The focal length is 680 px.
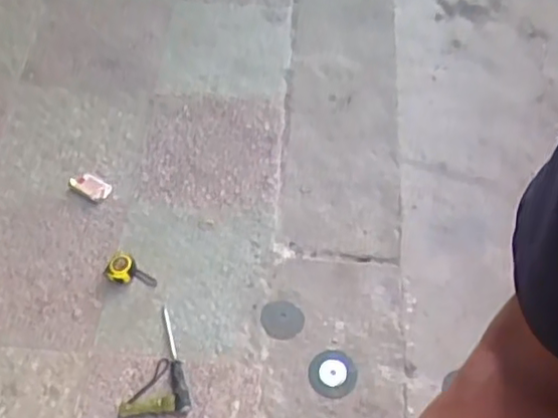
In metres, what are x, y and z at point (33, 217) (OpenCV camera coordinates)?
(-0.621, 0.022, 1.712)

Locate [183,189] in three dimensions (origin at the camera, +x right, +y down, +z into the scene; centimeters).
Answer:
(-24.5, -5.0, 174.3)

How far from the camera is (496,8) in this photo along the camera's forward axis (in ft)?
7.432

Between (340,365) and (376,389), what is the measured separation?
9.3cm

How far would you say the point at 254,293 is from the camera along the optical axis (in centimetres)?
158.4

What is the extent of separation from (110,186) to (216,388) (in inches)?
23.94

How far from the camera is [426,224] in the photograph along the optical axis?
1.729m

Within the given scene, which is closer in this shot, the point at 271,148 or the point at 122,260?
the point at 122,260

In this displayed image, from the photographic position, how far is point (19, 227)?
169.5 centimetres

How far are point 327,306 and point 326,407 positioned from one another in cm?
23.0

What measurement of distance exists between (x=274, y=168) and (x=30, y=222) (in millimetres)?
634

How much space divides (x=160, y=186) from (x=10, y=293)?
445 mm

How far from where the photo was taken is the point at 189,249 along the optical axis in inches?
64.34

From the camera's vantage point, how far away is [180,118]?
73.55 inches

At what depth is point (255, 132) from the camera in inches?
72.24

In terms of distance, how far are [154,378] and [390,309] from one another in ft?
1.817

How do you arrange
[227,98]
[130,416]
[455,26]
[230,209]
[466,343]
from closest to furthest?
[130,416], [466,343], [230,209], [227,98], [455,26]

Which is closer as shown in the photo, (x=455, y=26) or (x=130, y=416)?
(x=130, y=416)

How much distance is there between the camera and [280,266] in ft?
5.278

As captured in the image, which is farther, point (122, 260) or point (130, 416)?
point (122, 260)

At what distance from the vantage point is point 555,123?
204.3 centimetres

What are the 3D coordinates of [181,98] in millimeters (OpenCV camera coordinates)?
(-274, -310, 1909)

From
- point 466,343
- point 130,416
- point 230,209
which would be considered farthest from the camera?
point 230,209
